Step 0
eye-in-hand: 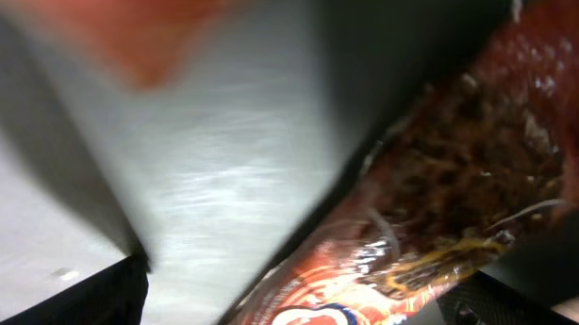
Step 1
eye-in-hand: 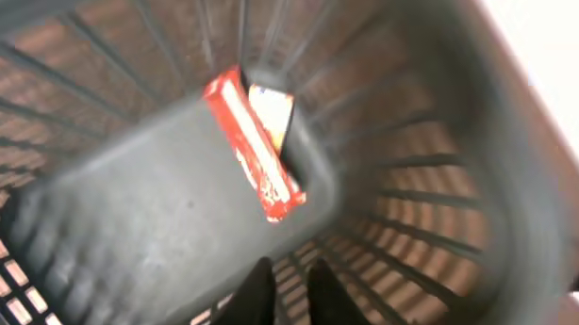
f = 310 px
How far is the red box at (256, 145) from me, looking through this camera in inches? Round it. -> 14
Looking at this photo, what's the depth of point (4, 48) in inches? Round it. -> 6
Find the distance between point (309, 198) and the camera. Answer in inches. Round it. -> 16
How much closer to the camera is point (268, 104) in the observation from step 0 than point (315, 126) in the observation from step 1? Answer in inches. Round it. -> 13
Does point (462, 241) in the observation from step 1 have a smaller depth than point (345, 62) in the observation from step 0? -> No
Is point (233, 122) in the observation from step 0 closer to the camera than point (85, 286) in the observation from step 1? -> Yes
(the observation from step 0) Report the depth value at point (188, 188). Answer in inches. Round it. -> 3
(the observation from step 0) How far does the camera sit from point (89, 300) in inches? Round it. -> 3
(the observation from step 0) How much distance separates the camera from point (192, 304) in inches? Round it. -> 4
